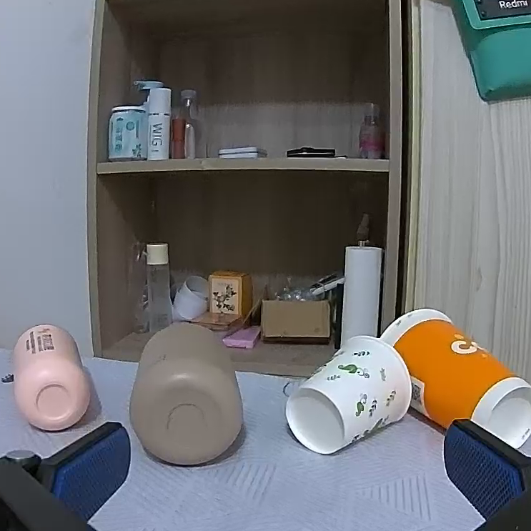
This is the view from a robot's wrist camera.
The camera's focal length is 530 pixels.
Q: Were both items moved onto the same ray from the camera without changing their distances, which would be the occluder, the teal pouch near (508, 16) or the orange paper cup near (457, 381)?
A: the orange paper cup
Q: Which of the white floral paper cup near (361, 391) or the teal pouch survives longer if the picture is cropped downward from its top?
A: the white floral paper cup
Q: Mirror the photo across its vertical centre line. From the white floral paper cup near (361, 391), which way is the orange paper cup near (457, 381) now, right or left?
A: left
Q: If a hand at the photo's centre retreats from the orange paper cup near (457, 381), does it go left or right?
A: left
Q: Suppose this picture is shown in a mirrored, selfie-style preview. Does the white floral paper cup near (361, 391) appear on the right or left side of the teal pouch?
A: right
